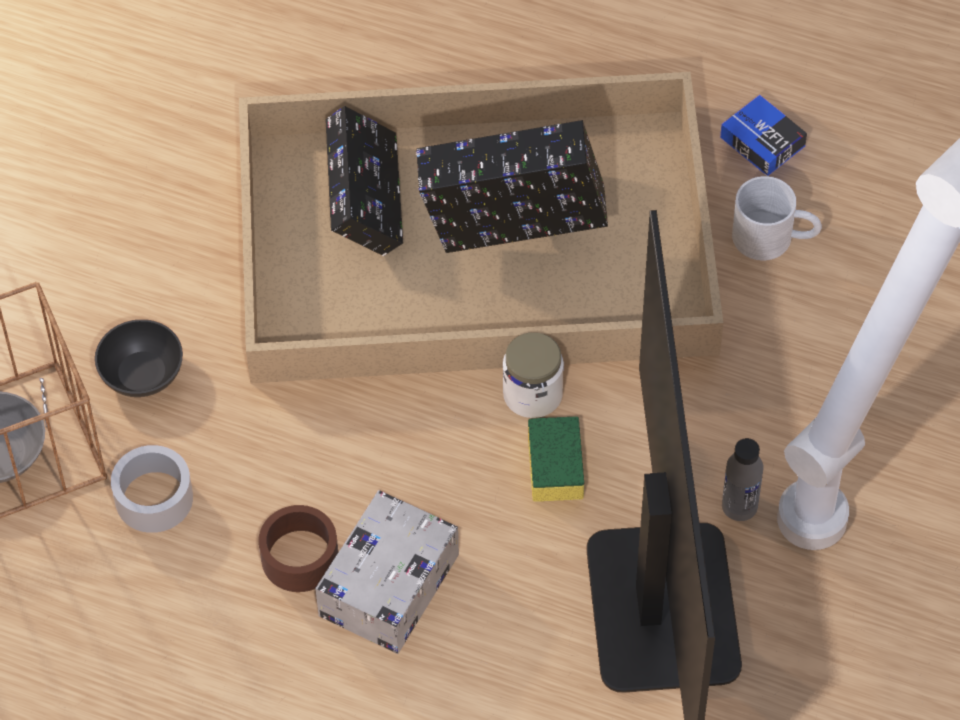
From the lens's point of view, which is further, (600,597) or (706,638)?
(600,597)

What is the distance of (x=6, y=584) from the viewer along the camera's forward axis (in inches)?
142.96

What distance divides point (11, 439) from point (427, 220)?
0.618 metres

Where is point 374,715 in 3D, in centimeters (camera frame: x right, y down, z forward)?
(-12.5, 42.2, 353.2)

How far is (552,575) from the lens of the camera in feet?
11.914

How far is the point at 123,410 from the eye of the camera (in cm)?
376.4

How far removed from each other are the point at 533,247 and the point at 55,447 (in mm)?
698

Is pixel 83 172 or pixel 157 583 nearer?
pixel 157 583

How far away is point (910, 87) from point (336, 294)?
839 millimetres

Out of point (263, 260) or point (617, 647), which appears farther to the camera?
point (263, 260)

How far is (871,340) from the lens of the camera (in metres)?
3.227

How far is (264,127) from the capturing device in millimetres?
3975

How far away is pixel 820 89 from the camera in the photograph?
4029 mm

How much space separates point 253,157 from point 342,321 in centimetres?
29.1

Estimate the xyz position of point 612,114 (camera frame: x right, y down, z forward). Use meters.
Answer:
(0.178, -0.330, 4.002)

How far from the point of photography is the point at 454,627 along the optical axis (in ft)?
11.793

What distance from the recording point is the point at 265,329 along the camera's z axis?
3.824 m

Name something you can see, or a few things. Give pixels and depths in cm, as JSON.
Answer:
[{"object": "mug", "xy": [767, 218], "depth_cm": 391.0}, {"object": "box", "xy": [387, 571], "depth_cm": 355.4}]
